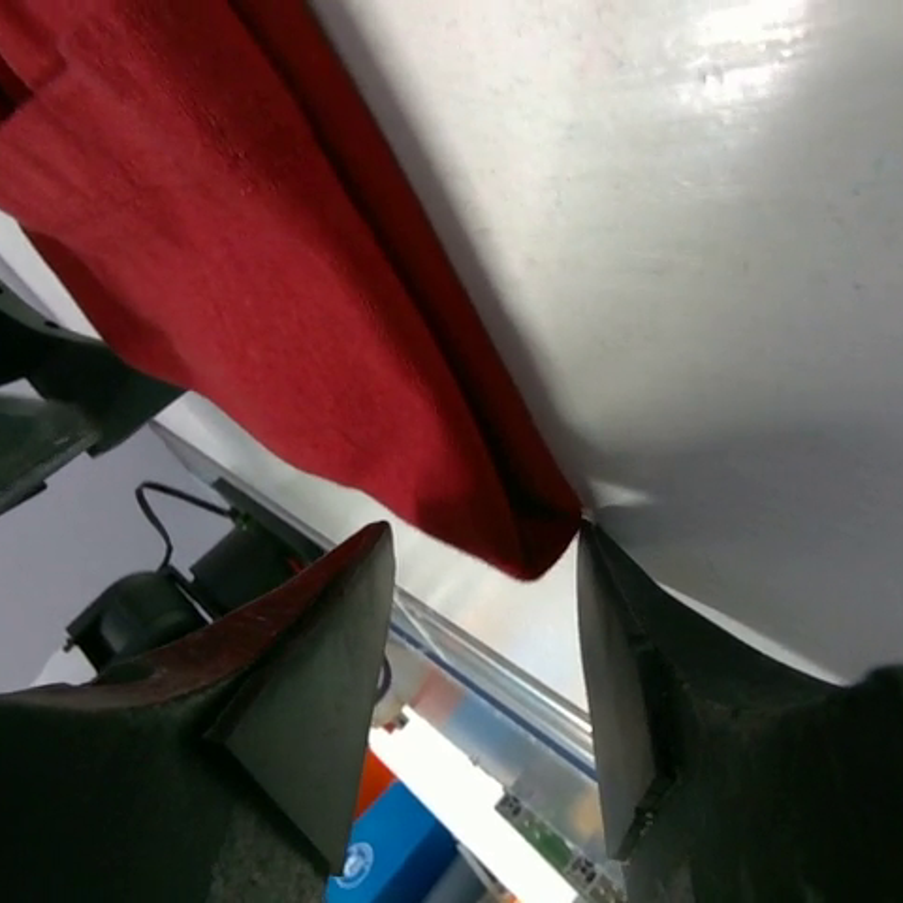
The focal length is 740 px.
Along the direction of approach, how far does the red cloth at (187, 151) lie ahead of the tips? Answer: about 2.9cm
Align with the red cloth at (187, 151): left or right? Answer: left
